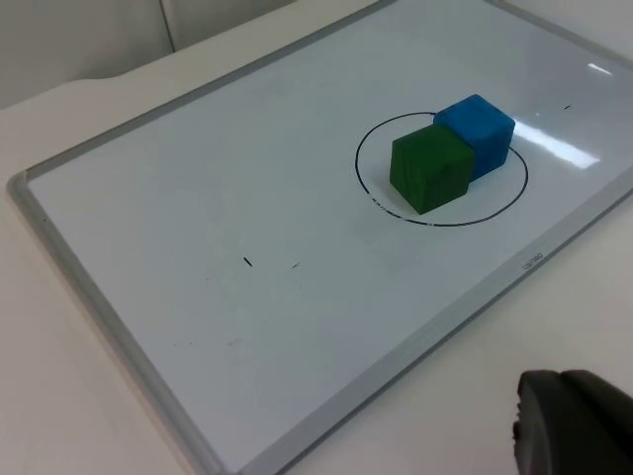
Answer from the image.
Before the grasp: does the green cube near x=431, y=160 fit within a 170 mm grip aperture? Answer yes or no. Yes.
